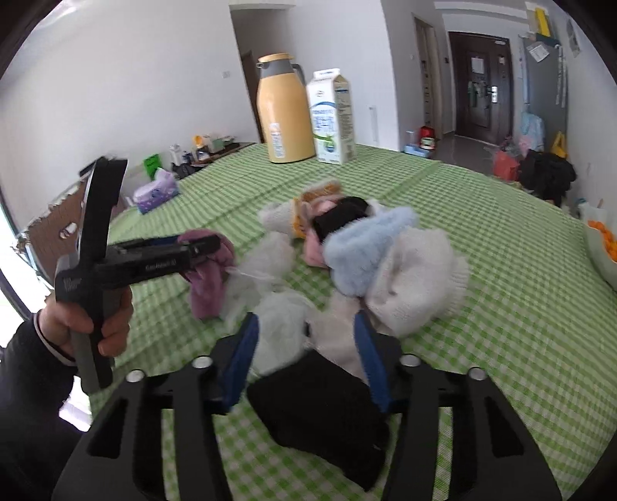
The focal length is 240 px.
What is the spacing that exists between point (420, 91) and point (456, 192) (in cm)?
315.2

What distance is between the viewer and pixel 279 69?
464 mm

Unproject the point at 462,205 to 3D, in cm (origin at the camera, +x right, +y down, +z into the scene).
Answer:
(26.0, -8.3, 33.0)

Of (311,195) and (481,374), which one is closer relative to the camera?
(481,374)

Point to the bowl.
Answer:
(599, 247)

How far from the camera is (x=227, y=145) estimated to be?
2256 mm

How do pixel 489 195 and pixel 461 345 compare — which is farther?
pixel 489 195

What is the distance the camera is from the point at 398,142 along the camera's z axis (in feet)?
8.137

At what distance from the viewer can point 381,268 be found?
7.00 inches

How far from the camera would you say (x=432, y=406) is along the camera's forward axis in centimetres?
5.3

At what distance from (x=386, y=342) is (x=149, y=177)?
8.947 feet

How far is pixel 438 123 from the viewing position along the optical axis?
3.009 metres

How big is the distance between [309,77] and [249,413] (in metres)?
3.778

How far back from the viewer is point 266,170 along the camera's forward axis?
587mm

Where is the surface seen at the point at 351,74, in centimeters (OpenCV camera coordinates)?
(54.6, -224.7, 230.4)

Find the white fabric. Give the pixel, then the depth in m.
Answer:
(278,332), 0.179 m

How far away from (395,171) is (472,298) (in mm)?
343

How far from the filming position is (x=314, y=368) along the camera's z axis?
0.444 ft

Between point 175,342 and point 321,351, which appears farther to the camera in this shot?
point 175,342
